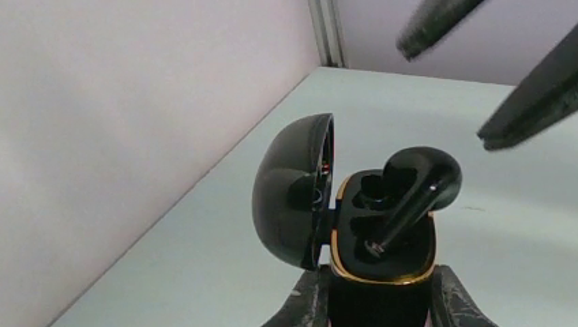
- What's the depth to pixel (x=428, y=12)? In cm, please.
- Roughly 11.9 cm from the viewpoint.
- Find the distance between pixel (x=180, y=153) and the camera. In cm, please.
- I'd say 69.0 cm.
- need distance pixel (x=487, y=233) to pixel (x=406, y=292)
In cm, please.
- Roughly 44.1 cm in a straight line.
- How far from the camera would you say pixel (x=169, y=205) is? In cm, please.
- The camera is 68.4 cm from pixel (x=169, y=205).
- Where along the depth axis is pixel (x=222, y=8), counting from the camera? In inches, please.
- About 28.5 in from the camera.
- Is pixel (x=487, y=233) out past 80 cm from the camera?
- No.
